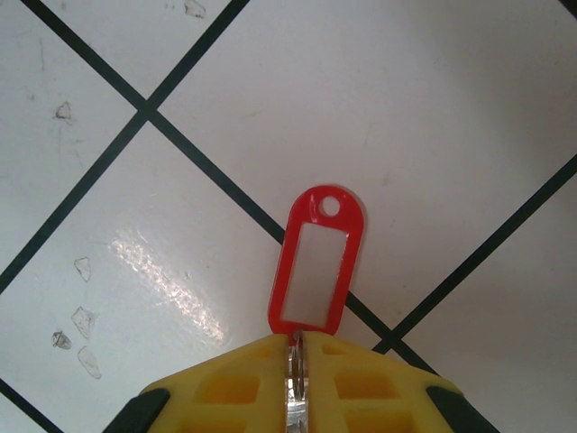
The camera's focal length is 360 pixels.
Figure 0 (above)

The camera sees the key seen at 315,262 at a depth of 4 inches.
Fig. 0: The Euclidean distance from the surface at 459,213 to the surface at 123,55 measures 4 inches.
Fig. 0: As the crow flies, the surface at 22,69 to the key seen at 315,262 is 4 inches.
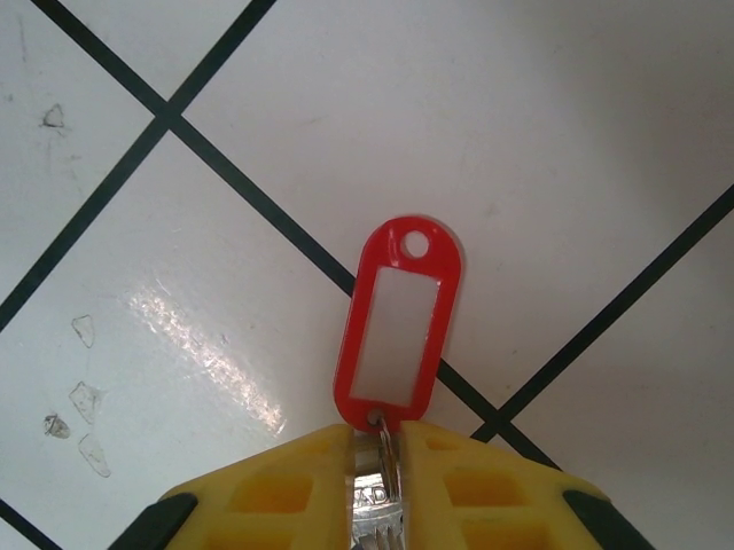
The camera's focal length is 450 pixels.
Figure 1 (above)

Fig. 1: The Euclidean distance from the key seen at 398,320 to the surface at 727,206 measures 3 inches.
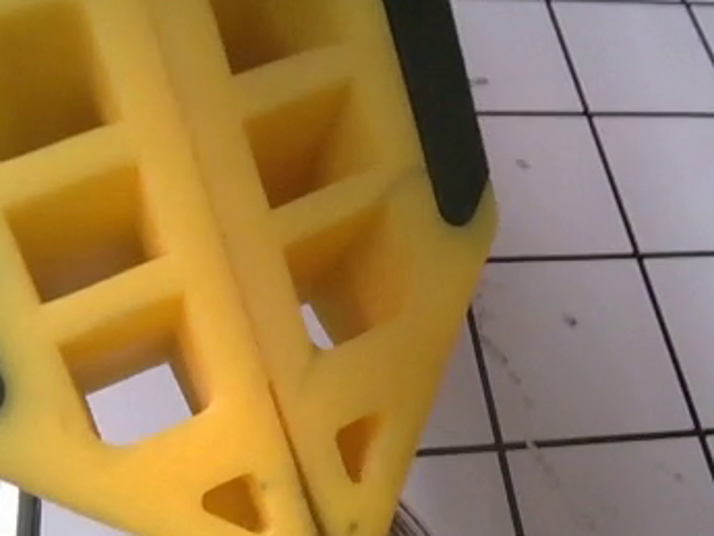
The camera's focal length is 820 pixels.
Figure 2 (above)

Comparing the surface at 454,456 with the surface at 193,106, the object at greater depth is the surface at 454,456.
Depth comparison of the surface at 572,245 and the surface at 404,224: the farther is the surface at 572,245.
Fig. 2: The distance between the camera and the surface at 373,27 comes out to 3 inches.
